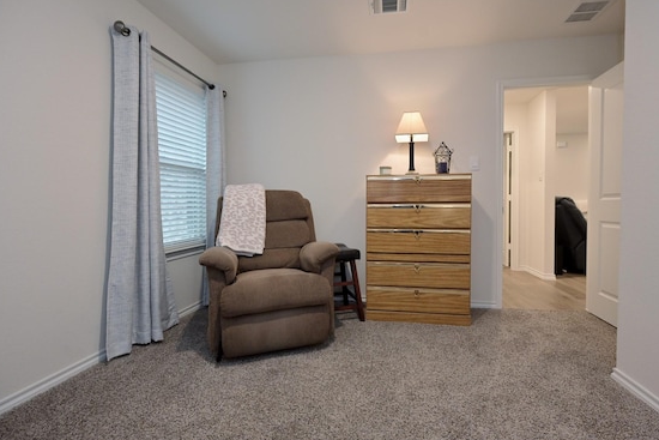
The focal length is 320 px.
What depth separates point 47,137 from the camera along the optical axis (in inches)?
65.3

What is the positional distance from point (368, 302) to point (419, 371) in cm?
82

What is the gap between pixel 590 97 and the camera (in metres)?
2.53

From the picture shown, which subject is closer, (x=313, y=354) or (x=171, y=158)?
(x=313, y=354)

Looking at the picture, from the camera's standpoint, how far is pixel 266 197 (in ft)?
8.25

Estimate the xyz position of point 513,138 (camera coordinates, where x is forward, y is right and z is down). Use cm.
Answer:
(424, 258, -114)

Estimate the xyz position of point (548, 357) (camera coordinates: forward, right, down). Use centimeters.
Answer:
(179, 129, 81)

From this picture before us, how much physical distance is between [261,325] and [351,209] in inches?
57.4

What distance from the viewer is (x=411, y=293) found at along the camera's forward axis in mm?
2385

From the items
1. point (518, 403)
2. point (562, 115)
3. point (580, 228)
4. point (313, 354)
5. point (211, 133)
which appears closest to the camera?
point (518, 403)

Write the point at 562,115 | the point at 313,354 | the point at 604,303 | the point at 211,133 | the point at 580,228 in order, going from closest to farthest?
the point at 313,354
the point at 604,303
the point at 211,133
the point at 580,228
the point at 562,115

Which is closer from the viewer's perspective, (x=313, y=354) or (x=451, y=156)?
(x=313, y=354)

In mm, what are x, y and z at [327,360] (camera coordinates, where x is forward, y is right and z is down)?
(1855, -3, 816)

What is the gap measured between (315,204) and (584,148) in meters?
5.73

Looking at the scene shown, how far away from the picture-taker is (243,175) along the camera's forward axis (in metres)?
3.18

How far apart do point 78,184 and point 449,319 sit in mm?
2527

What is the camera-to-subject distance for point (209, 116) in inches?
117

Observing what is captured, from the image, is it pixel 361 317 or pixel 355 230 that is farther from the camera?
pixel 355 230

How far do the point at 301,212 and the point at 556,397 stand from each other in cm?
193

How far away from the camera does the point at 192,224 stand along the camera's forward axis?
9.41 ft

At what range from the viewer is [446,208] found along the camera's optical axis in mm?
2315

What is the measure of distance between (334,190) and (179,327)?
1693 mm

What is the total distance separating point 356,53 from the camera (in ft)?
9.43
